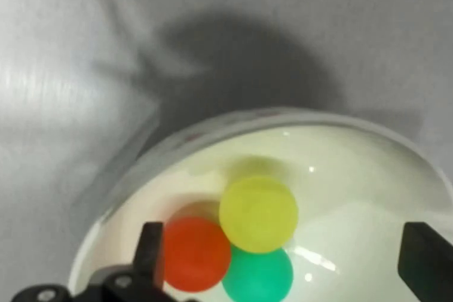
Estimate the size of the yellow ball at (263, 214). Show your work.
Actual span ≈ 4.0 cm
Endpoints: (219, 214), (297, 214)
Span in the image = 297 − 219 = 78 px
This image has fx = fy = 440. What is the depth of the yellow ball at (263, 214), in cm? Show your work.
Depth = focal length × actual span ÷ span in the image = 440 × 4.0 ÷ 78 = 22.6 cm
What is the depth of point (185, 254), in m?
0.224
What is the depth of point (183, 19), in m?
0.199
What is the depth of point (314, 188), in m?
0.240
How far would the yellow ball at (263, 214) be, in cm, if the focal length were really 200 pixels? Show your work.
Depth = focal length × actual span ÷ span in the image = 200 × 4.0 ÷ 78 = 10.3 cm
